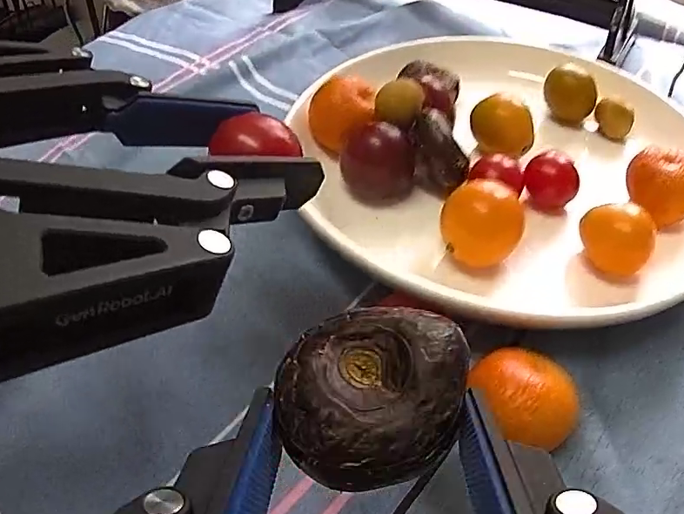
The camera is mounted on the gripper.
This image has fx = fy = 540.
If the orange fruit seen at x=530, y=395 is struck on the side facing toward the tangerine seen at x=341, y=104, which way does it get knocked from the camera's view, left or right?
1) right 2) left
1
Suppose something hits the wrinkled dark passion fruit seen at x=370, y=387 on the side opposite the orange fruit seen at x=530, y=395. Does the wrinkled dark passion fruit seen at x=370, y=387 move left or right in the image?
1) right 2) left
1
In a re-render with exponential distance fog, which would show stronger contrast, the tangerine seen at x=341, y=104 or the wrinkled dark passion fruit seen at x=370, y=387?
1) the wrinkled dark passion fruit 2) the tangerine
1
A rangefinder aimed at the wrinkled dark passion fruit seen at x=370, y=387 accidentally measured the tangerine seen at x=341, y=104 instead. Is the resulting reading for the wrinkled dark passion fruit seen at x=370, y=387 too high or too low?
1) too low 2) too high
2
